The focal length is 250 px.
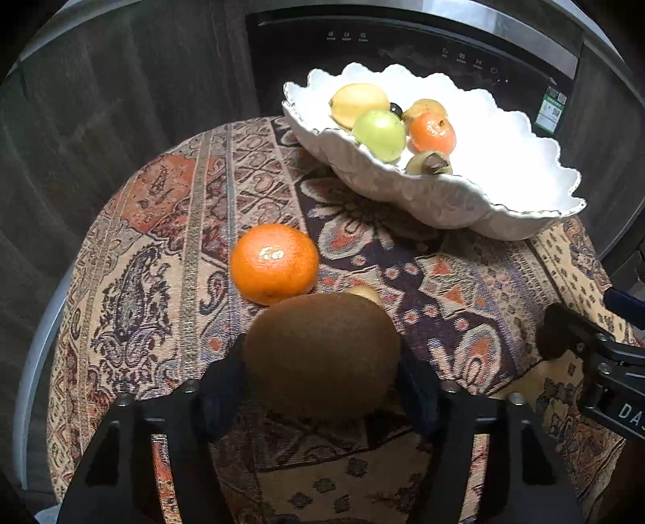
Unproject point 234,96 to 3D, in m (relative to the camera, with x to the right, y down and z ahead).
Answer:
(-0.184, -0.384, 0.412)

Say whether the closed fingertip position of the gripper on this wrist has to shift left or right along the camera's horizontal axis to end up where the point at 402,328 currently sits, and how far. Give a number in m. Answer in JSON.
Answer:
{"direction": "right", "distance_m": 0.046}

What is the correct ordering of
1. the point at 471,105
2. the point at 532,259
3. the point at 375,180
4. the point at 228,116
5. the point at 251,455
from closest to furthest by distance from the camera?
the point at 251,455 → the point at 375,180 → the point at 532,259 → the point at 471,105 → the point at 228,116

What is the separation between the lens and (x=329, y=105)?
206mm

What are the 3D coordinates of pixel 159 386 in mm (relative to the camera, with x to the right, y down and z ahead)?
(-92, 65, 110)

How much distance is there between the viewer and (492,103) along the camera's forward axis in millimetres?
201

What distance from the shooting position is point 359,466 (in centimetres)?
9.1

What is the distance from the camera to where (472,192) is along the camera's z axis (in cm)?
9.1

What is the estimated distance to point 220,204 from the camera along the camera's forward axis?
18.8 cm

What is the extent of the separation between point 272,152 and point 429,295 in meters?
0.198

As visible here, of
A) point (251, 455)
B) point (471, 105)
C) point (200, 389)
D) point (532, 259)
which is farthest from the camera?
point (471, 105)

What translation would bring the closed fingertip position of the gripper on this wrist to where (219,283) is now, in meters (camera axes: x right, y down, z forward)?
(-0.063, -0.029, 0.017)

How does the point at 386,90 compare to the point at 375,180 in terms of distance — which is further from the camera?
the point at 386,90

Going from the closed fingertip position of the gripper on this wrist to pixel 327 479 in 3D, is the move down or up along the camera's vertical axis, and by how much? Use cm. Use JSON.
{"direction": "down", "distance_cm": 6.3}

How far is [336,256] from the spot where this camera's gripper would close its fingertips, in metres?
0.055

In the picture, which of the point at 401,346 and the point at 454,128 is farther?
the point at 454,128

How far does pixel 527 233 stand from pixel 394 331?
10.7cm

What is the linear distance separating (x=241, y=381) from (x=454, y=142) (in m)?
0.250

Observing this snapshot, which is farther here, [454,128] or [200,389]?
[454,128]

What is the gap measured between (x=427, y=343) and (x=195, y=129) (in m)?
0.498

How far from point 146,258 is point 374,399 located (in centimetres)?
18.5

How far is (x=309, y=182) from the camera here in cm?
19.8

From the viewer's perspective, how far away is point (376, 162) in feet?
0.367

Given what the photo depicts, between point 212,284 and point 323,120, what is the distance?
0.177 m

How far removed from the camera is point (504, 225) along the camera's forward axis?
110 mm

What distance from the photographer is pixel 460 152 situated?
0.217m

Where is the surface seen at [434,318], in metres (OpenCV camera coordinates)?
(0.067, 0.026, 0.133)
